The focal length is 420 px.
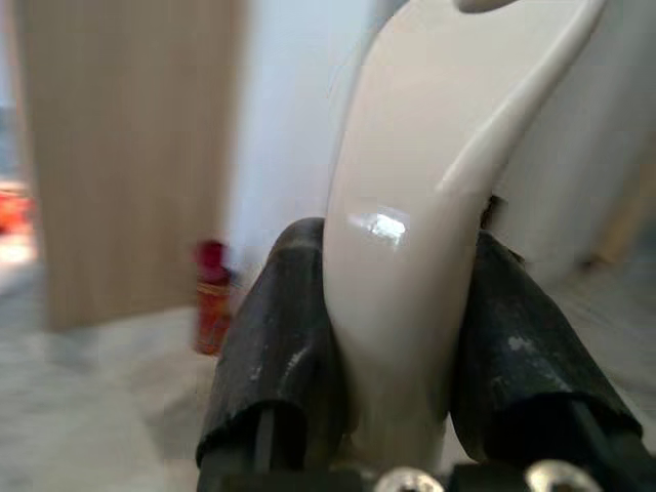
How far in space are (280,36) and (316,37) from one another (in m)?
0.111

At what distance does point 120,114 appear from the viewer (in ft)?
2.905

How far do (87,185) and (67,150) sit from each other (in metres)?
0.084

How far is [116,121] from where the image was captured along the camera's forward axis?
34.92 inches

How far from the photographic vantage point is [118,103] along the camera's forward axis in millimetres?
874

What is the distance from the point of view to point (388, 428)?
0.211 ft

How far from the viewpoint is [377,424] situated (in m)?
0.064

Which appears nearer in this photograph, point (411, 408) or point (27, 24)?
point (411, 408)

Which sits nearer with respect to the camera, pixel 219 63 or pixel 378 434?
pixel 378 434

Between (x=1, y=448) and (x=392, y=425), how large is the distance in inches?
41.15

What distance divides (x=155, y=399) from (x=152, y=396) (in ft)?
0.036

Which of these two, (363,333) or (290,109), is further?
(290,109)

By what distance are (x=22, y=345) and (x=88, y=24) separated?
74.3cm

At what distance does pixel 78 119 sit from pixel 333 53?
0.547m

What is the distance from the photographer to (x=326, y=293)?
6.2cm

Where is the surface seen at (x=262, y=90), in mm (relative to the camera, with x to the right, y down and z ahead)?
(-147, -326, 910)

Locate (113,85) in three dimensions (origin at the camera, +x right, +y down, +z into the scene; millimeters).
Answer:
(-450, -318, 857)

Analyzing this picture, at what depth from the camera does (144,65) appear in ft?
2.838

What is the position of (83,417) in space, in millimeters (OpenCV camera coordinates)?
(-517, 375, 863)

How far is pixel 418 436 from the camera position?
65 mm

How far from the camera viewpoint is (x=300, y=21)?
30.90 inches
